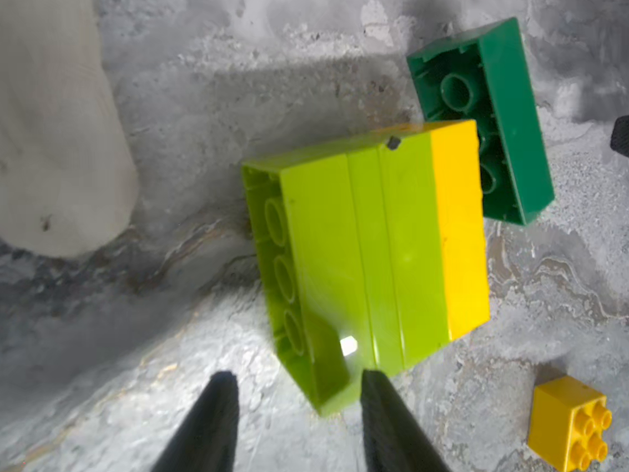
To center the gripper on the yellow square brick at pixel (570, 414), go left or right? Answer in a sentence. Aligning the TCP with the yellow square brick at pixel (570, 414) requires a shift to the right.
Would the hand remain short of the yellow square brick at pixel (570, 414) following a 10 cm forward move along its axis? No
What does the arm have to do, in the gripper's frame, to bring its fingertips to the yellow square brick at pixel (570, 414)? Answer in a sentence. It's 13.0 cm to the right, 8.6 cm down and 5.1 cm forward.
